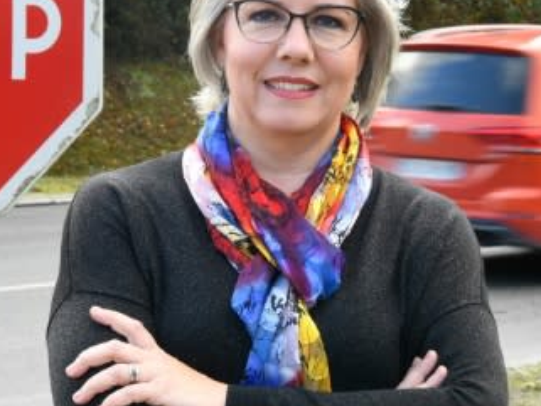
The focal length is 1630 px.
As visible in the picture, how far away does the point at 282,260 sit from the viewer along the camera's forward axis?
231 cm

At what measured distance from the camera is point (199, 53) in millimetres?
2605

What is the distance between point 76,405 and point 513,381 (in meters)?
5.59

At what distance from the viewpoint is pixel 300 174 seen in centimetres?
250

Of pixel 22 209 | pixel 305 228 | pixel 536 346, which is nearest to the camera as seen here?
pixel 305 228

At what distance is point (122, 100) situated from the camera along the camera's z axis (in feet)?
86.0

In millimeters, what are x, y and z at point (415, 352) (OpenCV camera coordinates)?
(218, 226, 2455)

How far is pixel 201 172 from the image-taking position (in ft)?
7.99

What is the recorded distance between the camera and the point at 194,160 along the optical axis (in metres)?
2.46

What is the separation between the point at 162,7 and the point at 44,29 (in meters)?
25.0

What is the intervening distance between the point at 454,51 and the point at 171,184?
892 centimetres

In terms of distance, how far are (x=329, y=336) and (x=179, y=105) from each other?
79.2ft

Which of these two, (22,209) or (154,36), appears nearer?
(22,209)

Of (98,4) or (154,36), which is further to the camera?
(154,36)

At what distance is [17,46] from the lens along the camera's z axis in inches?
102

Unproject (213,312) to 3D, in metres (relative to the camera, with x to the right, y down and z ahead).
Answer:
(-0.08, 0.16, 2.37)

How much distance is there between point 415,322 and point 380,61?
0.45 metres

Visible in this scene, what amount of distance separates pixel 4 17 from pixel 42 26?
0.07m

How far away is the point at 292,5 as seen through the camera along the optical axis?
8.04ft

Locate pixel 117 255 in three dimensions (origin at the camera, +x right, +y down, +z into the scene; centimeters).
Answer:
(-22, 8, 239)

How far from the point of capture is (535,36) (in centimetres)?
1129

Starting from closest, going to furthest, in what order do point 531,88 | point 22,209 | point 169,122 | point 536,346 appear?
point 536,346
point 531,88
point 22,209
point 169,122

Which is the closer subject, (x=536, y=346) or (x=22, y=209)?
(x=536, y=346)
